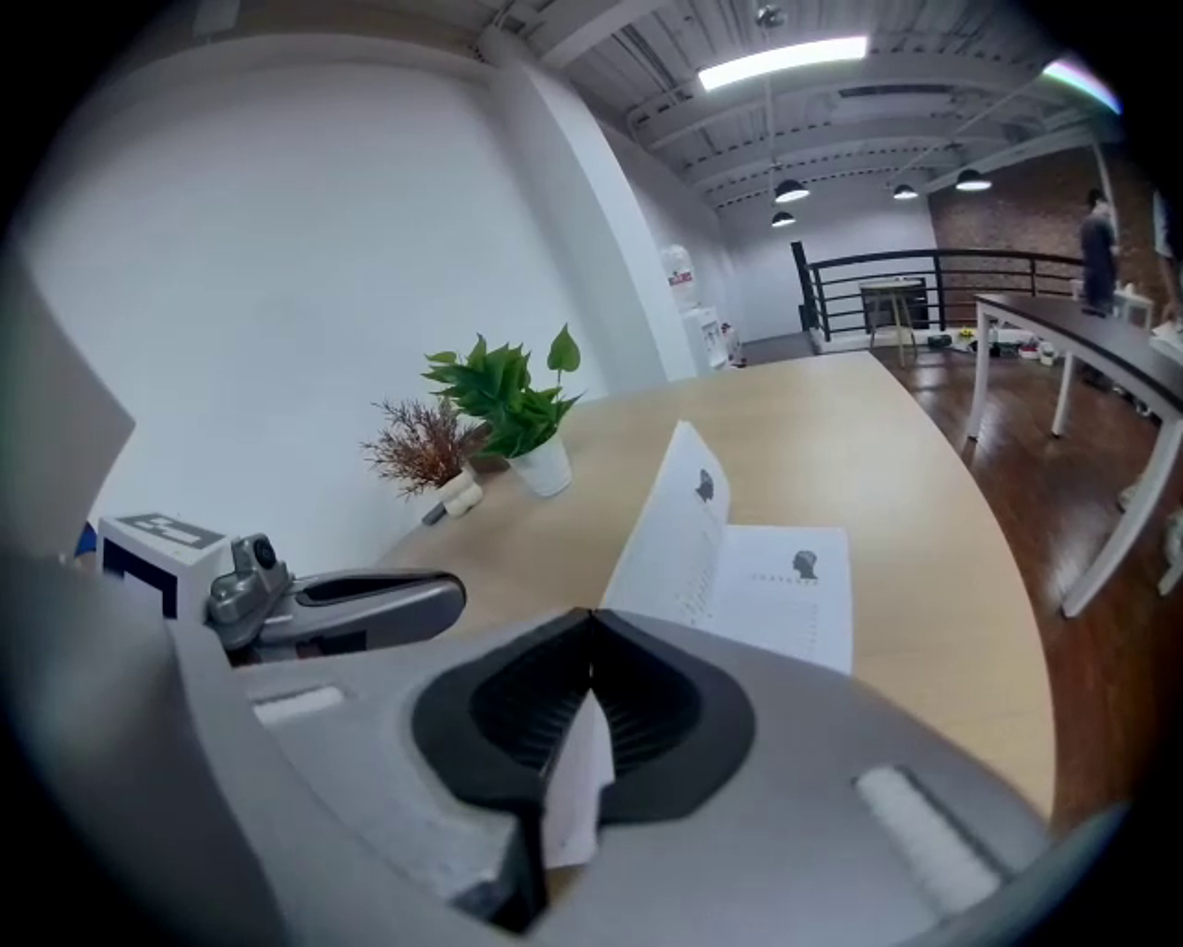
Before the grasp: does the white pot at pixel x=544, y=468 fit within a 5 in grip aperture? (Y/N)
Y
